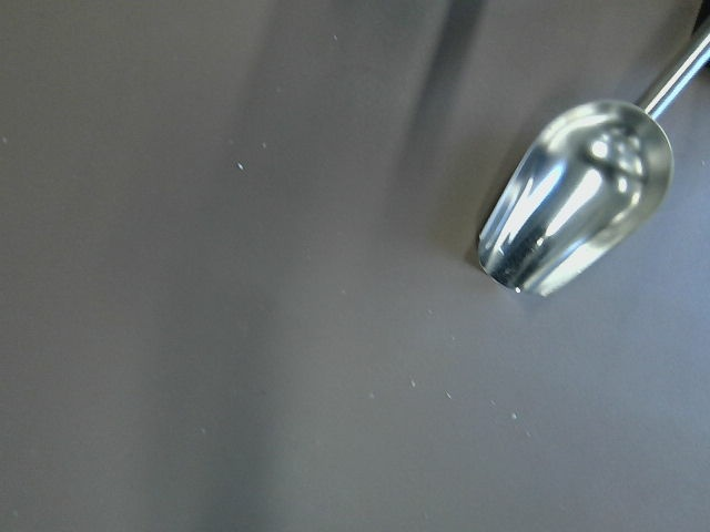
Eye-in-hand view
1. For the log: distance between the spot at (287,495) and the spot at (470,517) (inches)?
Roughly 5.5 inches in a straight line.
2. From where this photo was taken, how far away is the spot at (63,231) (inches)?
I'd estimate 14.4 inches.
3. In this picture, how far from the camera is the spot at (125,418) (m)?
It's roughly 0.368 meters from the lens.
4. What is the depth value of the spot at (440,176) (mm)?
Its depth is about 386 millimeters.
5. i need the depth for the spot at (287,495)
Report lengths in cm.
37.7 centimeters or so.
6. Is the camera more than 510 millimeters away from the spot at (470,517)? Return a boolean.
false
